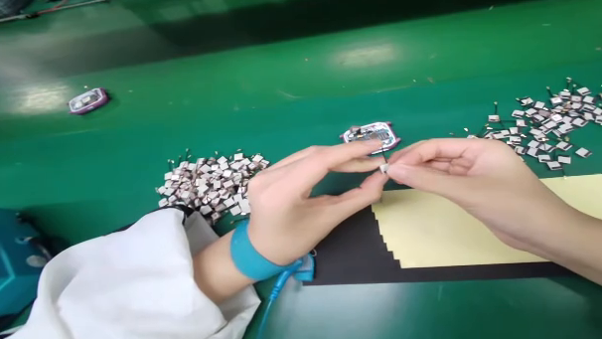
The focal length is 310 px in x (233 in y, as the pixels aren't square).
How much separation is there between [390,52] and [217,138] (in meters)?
0.240

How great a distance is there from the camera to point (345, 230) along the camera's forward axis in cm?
26.6

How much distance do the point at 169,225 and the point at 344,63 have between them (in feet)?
0.916

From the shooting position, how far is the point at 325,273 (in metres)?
0.258

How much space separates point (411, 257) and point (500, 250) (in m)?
0.067

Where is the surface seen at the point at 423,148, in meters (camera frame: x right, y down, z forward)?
(0.082, -0.018, 0.198)

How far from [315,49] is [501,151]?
0.303 m

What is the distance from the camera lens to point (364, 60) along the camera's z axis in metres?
0.338

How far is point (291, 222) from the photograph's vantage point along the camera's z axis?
0.190 meters

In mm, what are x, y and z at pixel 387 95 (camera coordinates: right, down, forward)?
(92, -104, 307)

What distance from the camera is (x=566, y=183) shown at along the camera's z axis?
8.98 inches

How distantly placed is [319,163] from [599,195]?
0.229 metres

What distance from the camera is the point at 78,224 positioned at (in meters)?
0.353

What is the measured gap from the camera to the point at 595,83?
0.237 m

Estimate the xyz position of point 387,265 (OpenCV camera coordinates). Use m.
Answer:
(0.067, 0.093, 0.250)

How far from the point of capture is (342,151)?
6.81 inches

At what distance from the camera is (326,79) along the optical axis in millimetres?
342
